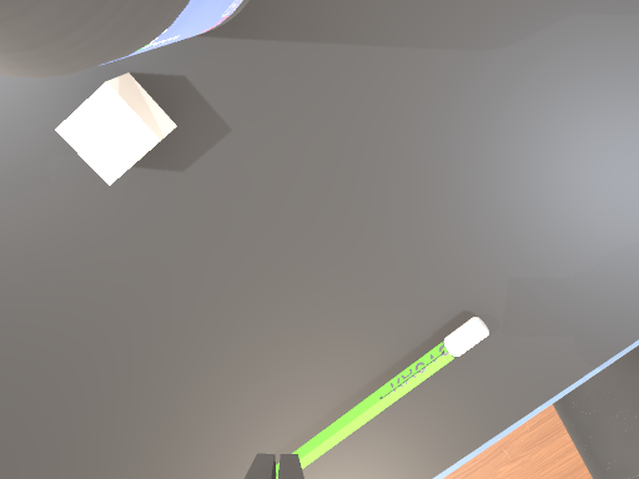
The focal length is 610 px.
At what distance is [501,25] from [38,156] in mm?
140

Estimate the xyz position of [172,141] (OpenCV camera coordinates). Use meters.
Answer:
(-0.044, -0.029, 0.182)

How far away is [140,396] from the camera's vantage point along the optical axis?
217mm

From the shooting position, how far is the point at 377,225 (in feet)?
0.627

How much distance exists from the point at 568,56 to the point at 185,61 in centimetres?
10.8

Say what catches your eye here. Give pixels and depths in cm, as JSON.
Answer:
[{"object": "block", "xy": [116, 127], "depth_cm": 16.1}, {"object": "pencil", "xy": [393, 389], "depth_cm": 20.6}]

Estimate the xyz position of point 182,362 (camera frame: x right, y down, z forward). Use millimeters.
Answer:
(-47, 43, 211)

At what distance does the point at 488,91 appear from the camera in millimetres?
175

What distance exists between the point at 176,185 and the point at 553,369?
0.461 feet

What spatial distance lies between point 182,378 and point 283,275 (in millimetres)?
54

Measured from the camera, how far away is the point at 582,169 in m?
0.183

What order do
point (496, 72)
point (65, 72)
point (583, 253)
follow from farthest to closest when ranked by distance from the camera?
point (583, 253), point (496, 72), point (65, 72)

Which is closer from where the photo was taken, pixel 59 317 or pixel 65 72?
pixel 65 72

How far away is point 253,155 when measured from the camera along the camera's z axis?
183 millimetres

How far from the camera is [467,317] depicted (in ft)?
0.665

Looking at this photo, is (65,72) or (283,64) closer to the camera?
(65,72)

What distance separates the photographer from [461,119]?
0.585ft

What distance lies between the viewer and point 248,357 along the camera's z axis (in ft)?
0.689
